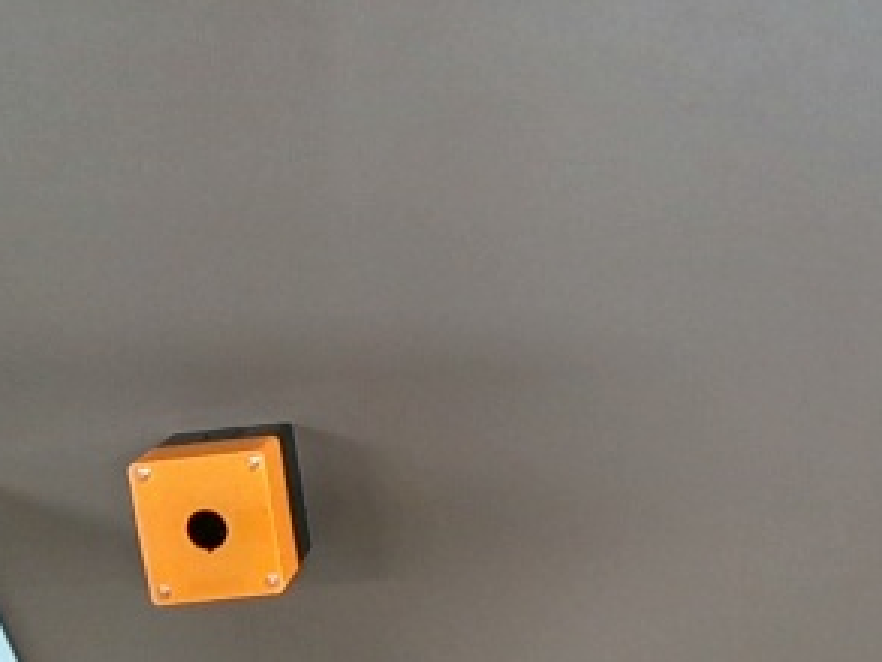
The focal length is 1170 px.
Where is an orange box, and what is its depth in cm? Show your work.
Position in the image: (218, 494)
Edges: (139, 528), (303, 503)
Size in pixels = sqrt((303 - 139)^2 + (528 - 503)^2) = 166 px
Actual size: about 8.5 cm
Depth = focal length * actual size / size in pixels = 1170 * 8.5 / 166 = 59.9 cm
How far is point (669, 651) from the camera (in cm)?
67.4
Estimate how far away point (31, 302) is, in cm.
64.9
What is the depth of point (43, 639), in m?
0.68
